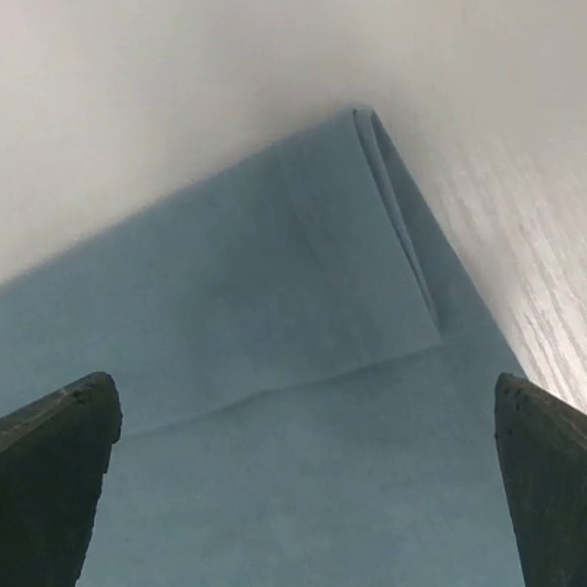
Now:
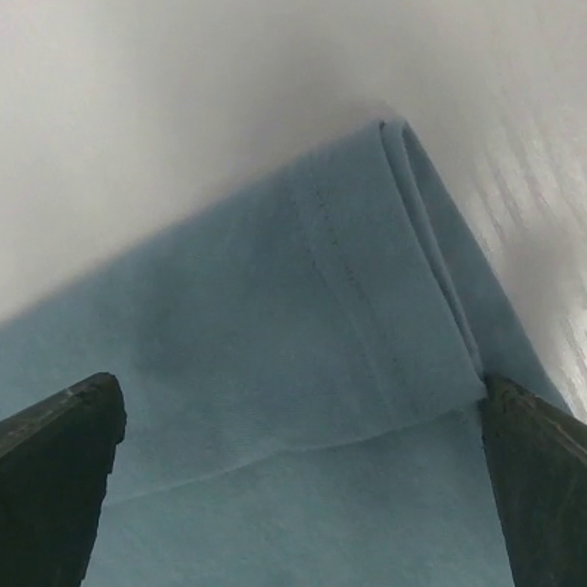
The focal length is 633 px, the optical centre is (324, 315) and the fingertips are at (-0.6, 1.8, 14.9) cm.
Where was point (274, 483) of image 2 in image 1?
[256, 419]
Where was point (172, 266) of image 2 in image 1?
[170, 229]
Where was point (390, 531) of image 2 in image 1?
[357, 461]
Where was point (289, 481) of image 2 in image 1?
[269, 417]
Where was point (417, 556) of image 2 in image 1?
[380, 483]
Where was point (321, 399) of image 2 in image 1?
[301, 343]
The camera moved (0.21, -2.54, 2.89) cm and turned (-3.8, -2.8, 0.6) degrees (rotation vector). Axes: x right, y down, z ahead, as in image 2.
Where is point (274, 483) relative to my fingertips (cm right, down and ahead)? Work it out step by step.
Same point in image 1: (256, 419)
Lens distortion: small
With the camera's turn undone = (256, 419) rotated by (3.8, 2.8, -0.6) degrees = (288, 376)
Parallax in y = 376 − 483 = -107 px
Pixels from centre = 376 − 315 = 61 px
Depth = (focal length × move down − pixels from centre × move ahead) ÷ parallax = (633 × (-2.54) − 61 × 2.89) ÷ (-107) = (-1607.82 − 176.29) ÷ (-107) = -1784.11 ÷ (-107) = 16.7 cm
Right of the camera = (x − centre x) × depth ÷ focal length = (274 − 324) × 16.7 ÷ 633 = -1.3 cm
Down from the camera = (y − centre y) × depth ÷ focal length = (483 − 315) × 16.7 ÷ 633 = 4.4 cm
From the fingertips = (right, down, depth) − fingertips = (-1.3, 4.4, 16.7) − (-0.6, 1.8, 14.9) = (-0.7, 2.6, 1.8) cm
Between the fingers? no
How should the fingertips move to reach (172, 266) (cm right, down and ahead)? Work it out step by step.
Same point in image 1: (170, 229)
Lens distortion: small
With the camera's turn undone = (170, 229) rotated by (3.8, 2.8, -0.6) degrees = (200, 188)
Parallax in y = 188 − 266 = -78 px
Pixels from centre = 188 − 315 = -127 px
Depth = (focal length × move down − pixels from centre × move ahead) ÷ parallax = (633 × (-2.54) − (-127) × 2.89) ÷ (-78) = (-1607.82 − (-367.03)) ÷ (-78) = -1240.79 ÷ (-78) = 15.9 cm
Right of the camera = (x − centre x) × depth ÷ focal length = (172 − 324) × 15.9 ÷ 633 = -3.8 cm
Down from the camera = (y − centre y) × depth ÷ focal length = (266 − 315) × 15.9 ÷ 633 = -1.2 cm
From the fingertips = (right, down, depth) − fingertips = (-3.8, -1.2, 15.9) − (-0.6, 1.8, 14.9) = (-3.2, -3.0, 1.0) cm
Between the fingers? no
